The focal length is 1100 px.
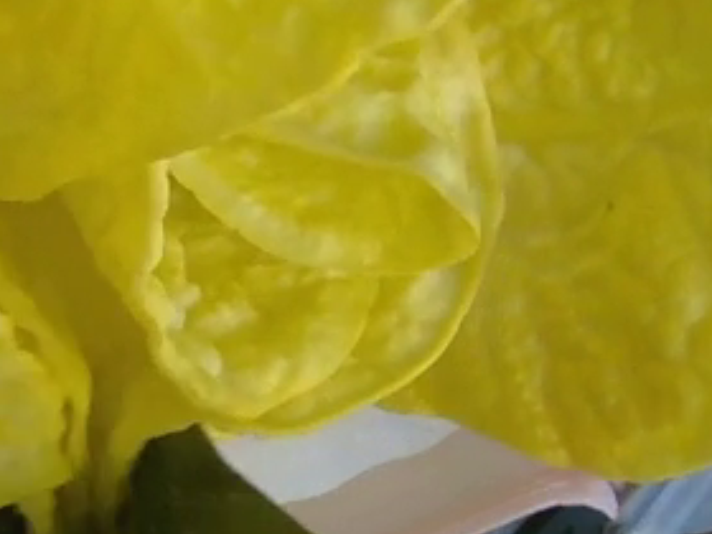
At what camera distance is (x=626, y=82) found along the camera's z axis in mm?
179

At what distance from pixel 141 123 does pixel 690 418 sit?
0.11 meters

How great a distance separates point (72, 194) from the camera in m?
0.12

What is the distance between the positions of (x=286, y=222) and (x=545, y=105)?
60 millimetres

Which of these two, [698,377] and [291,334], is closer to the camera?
[291,334]

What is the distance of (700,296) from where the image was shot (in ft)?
0.61

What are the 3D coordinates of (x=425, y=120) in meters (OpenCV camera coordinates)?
(0.008, -0.019, 0.146)

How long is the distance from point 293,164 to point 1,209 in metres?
0.04

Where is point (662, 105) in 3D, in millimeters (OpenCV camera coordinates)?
(44, -24, 180)

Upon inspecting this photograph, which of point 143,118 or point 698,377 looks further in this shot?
point 698,377

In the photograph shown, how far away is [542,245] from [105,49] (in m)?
0.09

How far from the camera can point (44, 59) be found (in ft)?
0.35

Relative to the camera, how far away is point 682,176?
0.18m

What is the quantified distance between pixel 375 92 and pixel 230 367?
0.04 meters

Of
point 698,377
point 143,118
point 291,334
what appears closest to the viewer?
point 143,118

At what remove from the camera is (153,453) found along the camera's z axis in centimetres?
11.1

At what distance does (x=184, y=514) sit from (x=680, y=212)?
0.371 feet

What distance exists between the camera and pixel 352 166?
142 mm

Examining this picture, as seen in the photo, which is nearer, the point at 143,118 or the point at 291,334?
the point at 143,118

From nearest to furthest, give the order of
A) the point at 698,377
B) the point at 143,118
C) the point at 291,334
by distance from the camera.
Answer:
the point at 143,118, the point at 291,334, the point at 698,377

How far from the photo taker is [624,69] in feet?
0.58

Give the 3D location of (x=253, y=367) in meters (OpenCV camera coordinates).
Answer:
(-0.013, 0.012, 0.136)

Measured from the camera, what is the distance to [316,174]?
0.14 m
